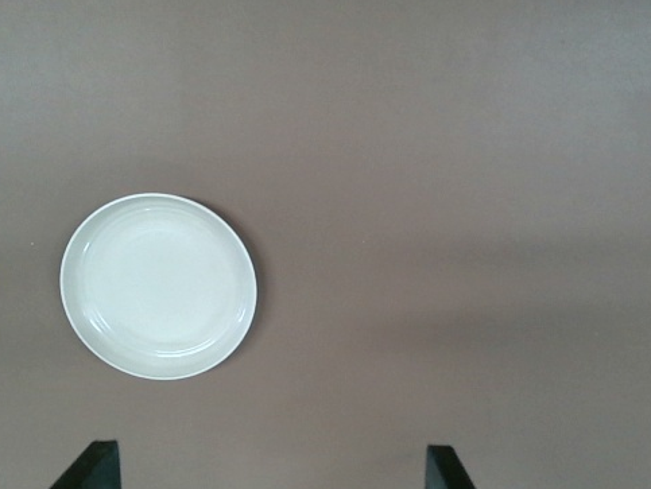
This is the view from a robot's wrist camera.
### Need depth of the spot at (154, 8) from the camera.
19.5 inches.

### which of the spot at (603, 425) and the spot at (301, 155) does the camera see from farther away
The spot at (603, 425).

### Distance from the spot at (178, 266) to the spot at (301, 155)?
6.7 inches.

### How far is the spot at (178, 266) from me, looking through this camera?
21.3 inches.

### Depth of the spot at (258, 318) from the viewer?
22.2 inches.

